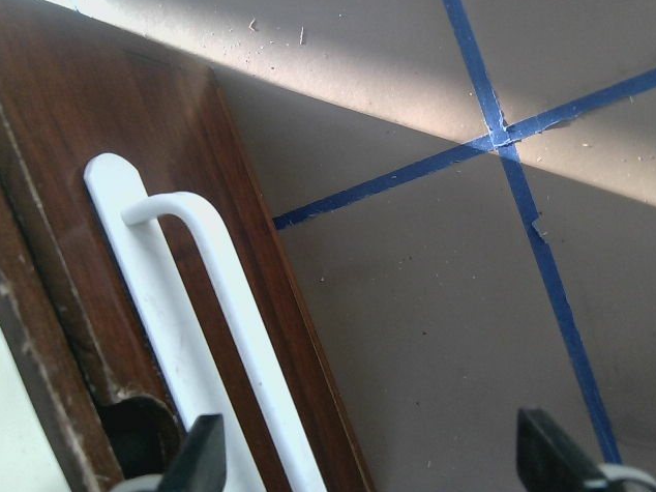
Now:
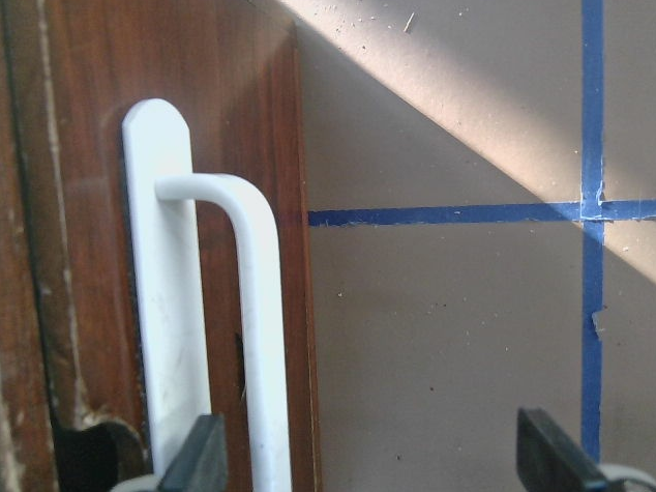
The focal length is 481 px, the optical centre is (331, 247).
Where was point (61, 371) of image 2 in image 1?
[90, 363]
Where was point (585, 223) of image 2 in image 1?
[499, 149]
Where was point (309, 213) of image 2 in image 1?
[274, 220]
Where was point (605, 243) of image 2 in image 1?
[521, 160]
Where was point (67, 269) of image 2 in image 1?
[73, 287]
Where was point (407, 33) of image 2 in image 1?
[303, 45]
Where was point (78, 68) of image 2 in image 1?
[39, 147]
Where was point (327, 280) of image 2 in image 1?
[307, 270]
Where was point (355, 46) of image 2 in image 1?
[265, 69]
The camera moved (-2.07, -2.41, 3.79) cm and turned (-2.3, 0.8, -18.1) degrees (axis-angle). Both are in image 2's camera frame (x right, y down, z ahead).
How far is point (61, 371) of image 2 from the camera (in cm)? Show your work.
In image 1: (90, 363)
Lens distortion: small
Without the rotation = (90, 363) rotated by (2.3, -0.8, 18.1) degrees = (62, 262)
Shift in y = 262 − 371 = -109 px
Pixels from centre = 262 − 247 = 15 px
Depth = (focal length × move down − pixels from centre × move ahead) ÷ shift = (481 × (-2.41) − 15 × 3.79) ÷ (-109) = (-1159.21 − 56.85) ÷ (-109) = -1216.06 ÷ (-109) = 11.2 cm
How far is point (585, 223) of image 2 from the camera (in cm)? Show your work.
In image 1: (499, 149)
Lens distortion: small
Without the rotation = (499, 149) rotated by (2.3, -0.8, 18.1) degrees = (518, 186)
Shift in x = 518 − 585 = -67 px
Pixels from centre = 518 − 331 = 187 px
Depth = (focal length × move right − pixels from centre × move ahead) ÷ shift = (481 × (-2.07) − 187 × 3.79) ÷ (-67) = (-995.67 − 708.73) ÷ (-67) = -1704.4 ÷ (-67) = 25.4 cm
